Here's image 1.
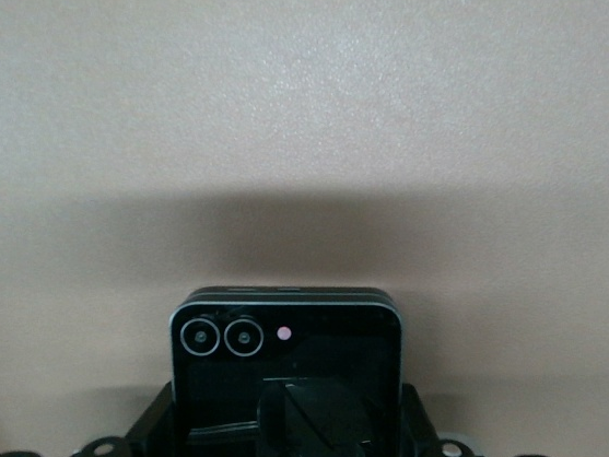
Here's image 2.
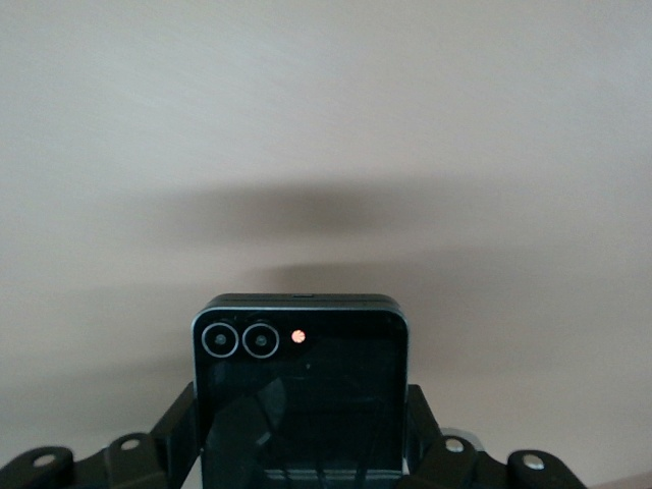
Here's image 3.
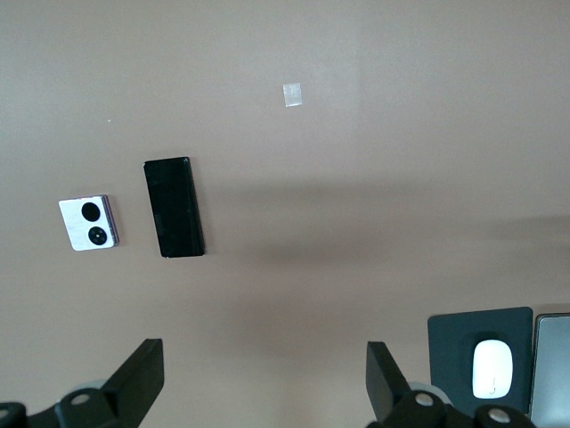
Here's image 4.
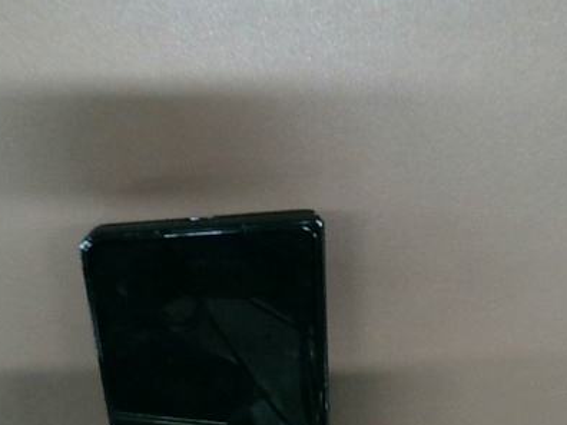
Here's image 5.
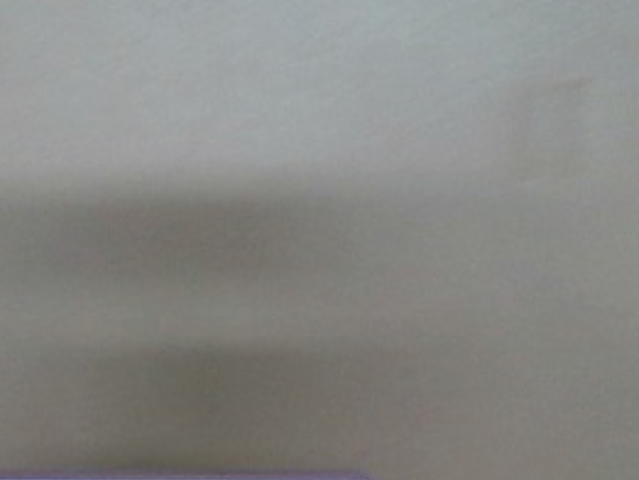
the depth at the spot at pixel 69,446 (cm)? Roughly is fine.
Approx. 32 centimetres.
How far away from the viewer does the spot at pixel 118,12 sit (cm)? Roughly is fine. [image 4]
Approx. 15 centimetres.
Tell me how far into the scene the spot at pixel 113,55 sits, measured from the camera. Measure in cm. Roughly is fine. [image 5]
Approx. 30 centimetres.
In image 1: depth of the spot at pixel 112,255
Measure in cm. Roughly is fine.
Approx. 14 centimetres.
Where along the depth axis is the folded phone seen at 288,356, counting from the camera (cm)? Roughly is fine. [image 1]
Approx. 13 centimetres.
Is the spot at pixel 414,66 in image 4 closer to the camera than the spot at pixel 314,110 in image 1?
Nope.
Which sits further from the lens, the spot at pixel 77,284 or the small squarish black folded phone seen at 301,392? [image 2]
The spot at pixel 77,284.
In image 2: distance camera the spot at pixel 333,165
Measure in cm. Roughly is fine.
Approx. 21 centimetres.
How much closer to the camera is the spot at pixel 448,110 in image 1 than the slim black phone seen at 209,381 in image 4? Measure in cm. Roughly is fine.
4 centimetres.
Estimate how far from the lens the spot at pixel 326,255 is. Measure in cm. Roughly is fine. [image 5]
Approx. 32 centimetres.
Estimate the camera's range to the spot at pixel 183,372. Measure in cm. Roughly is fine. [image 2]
Approx. 23 centimetres.
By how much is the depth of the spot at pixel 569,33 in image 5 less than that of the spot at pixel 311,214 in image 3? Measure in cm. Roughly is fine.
21 centimetres.
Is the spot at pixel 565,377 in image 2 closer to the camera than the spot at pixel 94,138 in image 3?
Yep.
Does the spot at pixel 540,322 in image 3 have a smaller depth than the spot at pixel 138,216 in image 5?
Nope.
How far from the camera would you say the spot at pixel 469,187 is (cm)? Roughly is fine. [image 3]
Approx. 50 centimetres.
